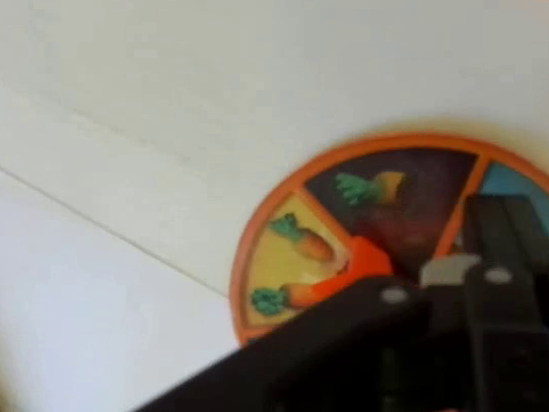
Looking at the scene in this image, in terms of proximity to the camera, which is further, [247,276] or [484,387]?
[247,276]

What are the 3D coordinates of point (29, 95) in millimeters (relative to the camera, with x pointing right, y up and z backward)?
(-56, 26, -178)

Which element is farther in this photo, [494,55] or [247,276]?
[247,276]

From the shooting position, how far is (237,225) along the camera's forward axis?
18.8cm

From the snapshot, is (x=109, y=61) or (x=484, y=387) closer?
(x=484, y=387)

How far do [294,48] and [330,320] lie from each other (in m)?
0.074

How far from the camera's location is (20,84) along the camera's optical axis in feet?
0.581

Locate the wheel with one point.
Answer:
(413,206)

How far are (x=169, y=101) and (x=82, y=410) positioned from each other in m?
0.098

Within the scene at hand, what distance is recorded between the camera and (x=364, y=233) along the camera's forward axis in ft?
0.601

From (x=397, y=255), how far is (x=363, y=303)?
0.231 feet

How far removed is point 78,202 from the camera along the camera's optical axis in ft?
0.623

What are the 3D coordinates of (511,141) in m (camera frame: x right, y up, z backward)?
(0.056, 0.015, -0.170)

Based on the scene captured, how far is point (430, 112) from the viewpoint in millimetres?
169

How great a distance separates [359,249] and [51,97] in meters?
0.081

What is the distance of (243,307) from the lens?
197 mm

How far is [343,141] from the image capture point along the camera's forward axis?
6.88 inches

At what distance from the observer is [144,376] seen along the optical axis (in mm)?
213
